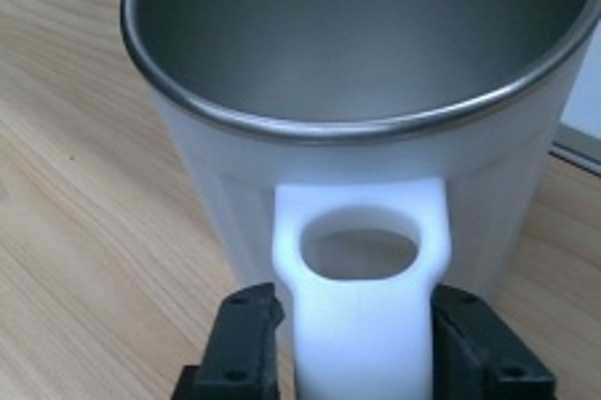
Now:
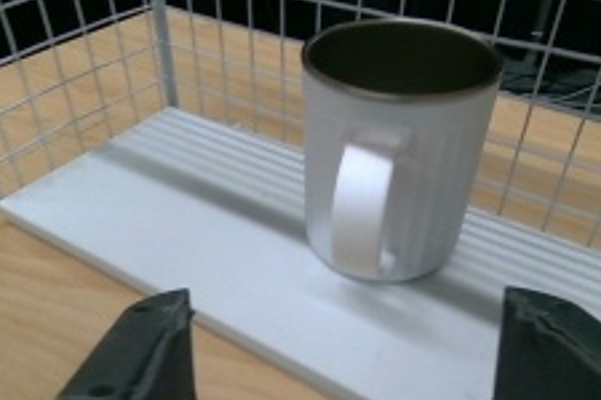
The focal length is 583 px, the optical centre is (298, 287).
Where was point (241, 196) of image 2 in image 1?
out of view
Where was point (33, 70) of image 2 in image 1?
out of view
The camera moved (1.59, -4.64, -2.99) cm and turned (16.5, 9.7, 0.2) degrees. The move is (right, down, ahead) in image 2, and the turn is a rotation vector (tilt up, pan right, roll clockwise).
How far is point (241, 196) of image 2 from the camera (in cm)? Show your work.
Match in image 1: out of view, so can't triangulate
Estimated depth ~ 35.1 cm
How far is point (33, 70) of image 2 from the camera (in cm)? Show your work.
Match in image 1: out of view, so can't triangulate
Estimated depth ~ 52.1 cm
